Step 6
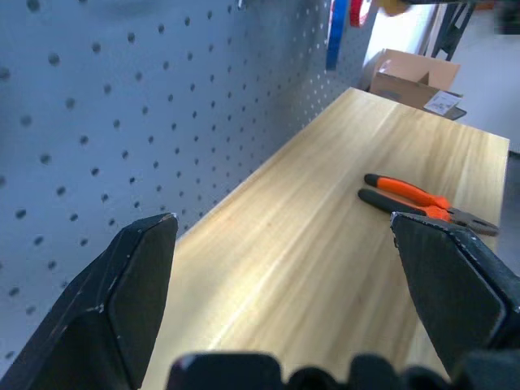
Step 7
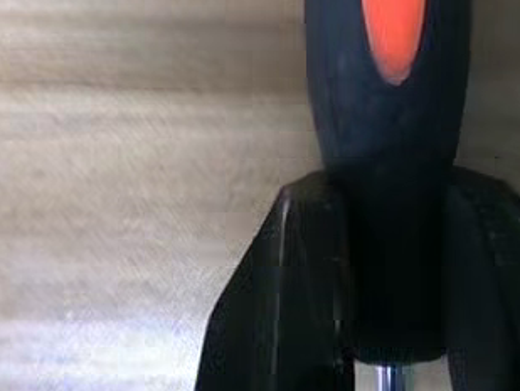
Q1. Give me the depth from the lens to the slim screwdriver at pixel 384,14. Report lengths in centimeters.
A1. 8.4 cm

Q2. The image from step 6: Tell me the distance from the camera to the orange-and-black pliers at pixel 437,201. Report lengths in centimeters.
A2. 38.5 cm

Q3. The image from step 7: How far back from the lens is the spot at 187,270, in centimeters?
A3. 11.5 cm

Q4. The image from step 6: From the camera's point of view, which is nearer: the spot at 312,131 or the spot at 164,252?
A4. the spot at 164,252

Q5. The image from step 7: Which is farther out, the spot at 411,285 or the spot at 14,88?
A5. the spot at 14,88

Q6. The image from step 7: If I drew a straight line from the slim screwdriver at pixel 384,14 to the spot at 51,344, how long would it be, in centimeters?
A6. 7.9 cm

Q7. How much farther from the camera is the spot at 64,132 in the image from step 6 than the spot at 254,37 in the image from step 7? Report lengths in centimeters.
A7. 7.5 cm

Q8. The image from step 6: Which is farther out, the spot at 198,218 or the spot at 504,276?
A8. the spot at 198,218

